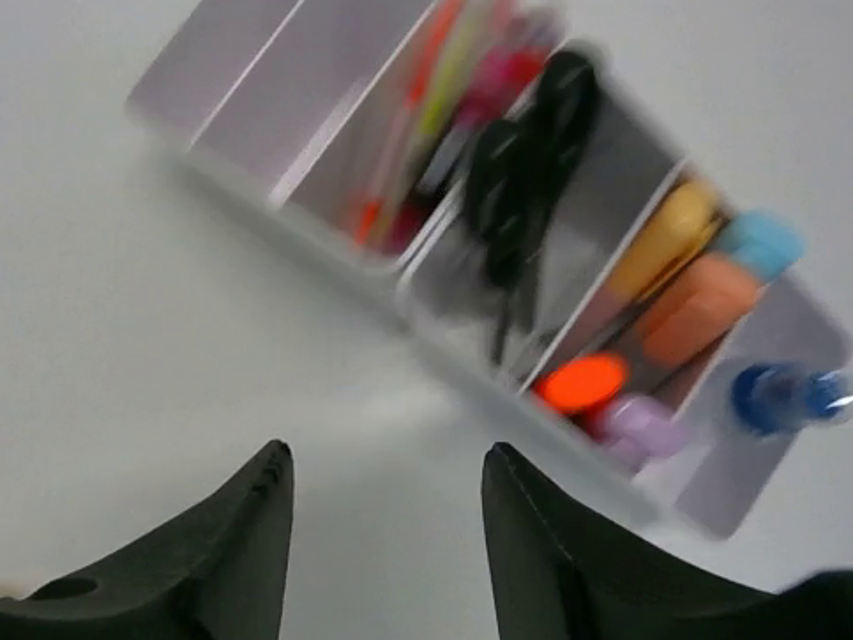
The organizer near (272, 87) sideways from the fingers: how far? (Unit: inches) It's 1.7 inches left.
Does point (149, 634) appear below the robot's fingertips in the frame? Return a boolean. True.
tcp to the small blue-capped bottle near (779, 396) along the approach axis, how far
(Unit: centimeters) I'd say 4.0 centimeters.
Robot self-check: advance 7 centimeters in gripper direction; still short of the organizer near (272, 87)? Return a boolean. true
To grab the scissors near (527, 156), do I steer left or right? Right, judging by the image.
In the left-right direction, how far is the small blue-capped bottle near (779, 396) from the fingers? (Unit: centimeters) From here, 11.3 centimeters right.
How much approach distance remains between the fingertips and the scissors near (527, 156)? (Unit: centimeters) About 9.4 centimeters.
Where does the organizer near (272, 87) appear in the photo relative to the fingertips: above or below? The organizer near (272, 87) appears above the fingertips in the photo.
